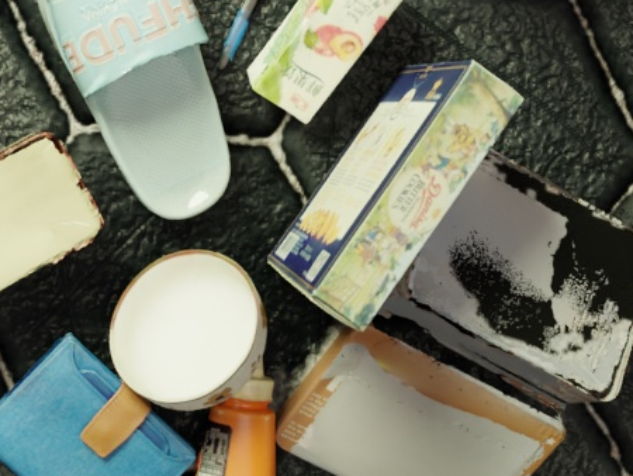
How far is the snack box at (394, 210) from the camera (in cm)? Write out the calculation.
Edges: (480, 65), (311, 301)
True size ≈ 19.8 cm
Apparent size = √((480 - 311)² + (301 - 65)²) = 290 px
Focal length ≈ 1290 px
Distance = focal length × true size / apparent size = 1290 × 19.8 / 290 = 88.1 cm
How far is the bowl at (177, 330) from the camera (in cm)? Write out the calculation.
Edges: (186, 250), (186, 411)
True size ≈ 11.5 cm
Apparent size = 411 - 250 = 161 px
Distance = focal length × true size / apparent size = 1290 × 11.5 / 161 = 92.1 cm
